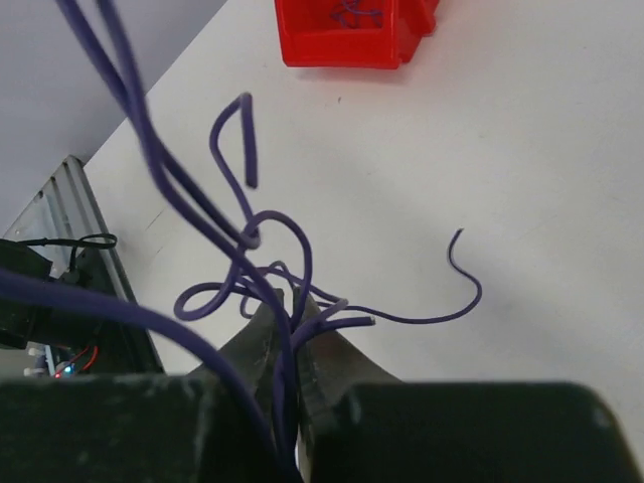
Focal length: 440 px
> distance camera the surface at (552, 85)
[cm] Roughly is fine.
About 30cm.
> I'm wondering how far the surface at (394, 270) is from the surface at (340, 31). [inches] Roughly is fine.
Best guess: 8in.
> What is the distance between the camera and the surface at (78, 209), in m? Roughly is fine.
Roughly 0.54m from the viewpoint.
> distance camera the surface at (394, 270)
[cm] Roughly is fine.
It's about 30cm away.
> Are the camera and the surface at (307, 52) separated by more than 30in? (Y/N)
N
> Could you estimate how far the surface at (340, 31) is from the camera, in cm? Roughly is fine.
The depth is 35cm.
